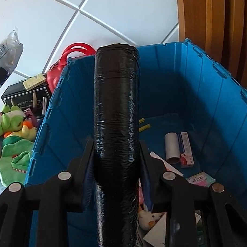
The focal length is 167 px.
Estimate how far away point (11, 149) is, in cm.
45.3
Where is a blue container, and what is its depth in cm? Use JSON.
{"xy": [237, 108], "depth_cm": 25.5}
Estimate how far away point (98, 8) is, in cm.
54.9
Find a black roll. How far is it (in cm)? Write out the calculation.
Position in the image: (117, 135)
Edges: (93, 148), (140, 148)
Size in the image = 140 − 93 = 47 px
True size ≈ 3.1 cm
Depth = focal length × true size / size in the image = 167 × 3.1 / 47 = 11.0 cm
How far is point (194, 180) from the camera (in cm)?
36.9
